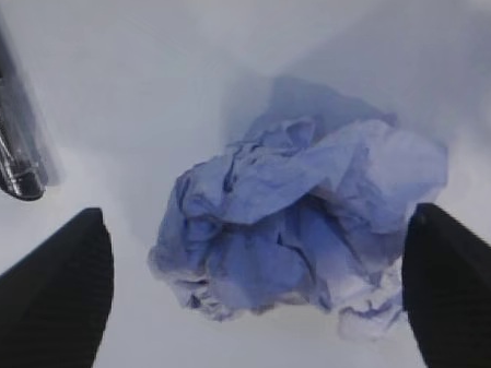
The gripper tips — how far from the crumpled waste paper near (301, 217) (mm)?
Something like 11 mm.
